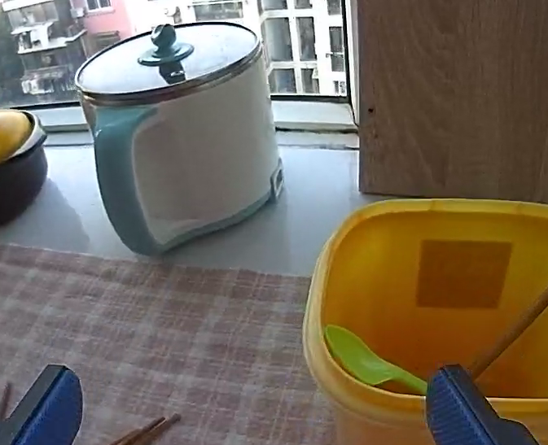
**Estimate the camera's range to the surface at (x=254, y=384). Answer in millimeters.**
about 329 mm

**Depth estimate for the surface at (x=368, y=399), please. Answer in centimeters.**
about 16.3 cm

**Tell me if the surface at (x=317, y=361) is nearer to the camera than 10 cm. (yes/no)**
no

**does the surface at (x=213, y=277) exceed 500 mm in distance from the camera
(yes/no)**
no

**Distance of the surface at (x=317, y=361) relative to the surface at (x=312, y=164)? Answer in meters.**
about 0.368 m

